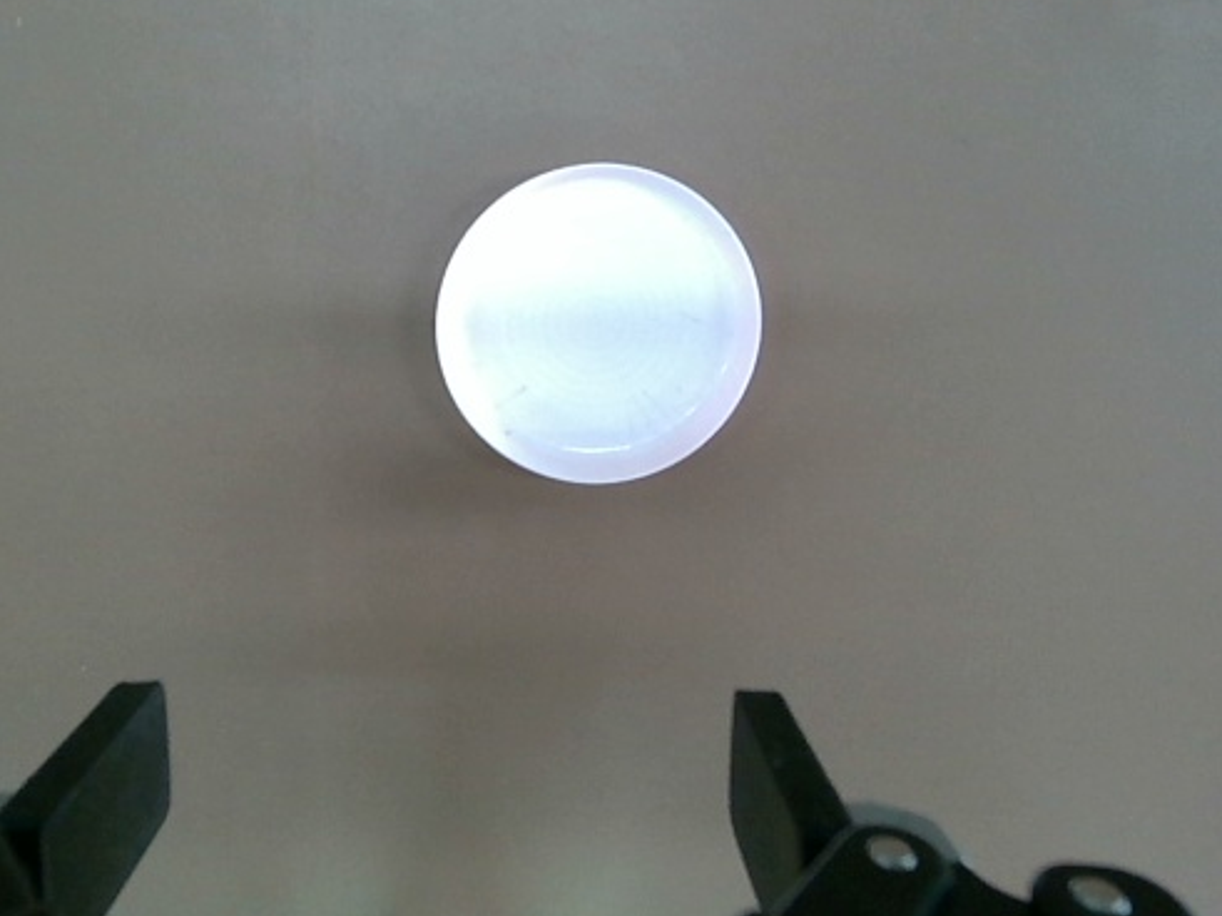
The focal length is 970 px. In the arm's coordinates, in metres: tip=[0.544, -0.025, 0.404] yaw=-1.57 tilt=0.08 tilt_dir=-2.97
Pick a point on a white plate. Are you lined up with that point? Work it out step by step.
White plate: pixel (601, 324)
Spot straight below the gripper: (486, 332)
Offset right in the image ≈ 0.066 m
Offset up in the image ≈ 0.003 m
Image right, in the arm's axes = (cos(yaw), sin(yaw)) = (cos(-1.57), sin(-1.57)) = (0.001, -1.000)
Image up, in the arm's axes = (-sin(yaw), cos(yaw)) = (1.000, 0.001)
Move = offset right · image right + offset up · image up = 0.066 · (0.001, -1.000) + 0.003 · (1.000, 0.001) = (0.003, -0.066) m
New position = tip + move = (0.544, -0.025) + (0.003, -0.066) = (0.547, -0.091) m
Distance to move = √(0.003² + (-0.066)²) = 0.066 m
Lined up (within 0.02 m)? 0.066 ≥ 0.02, so no
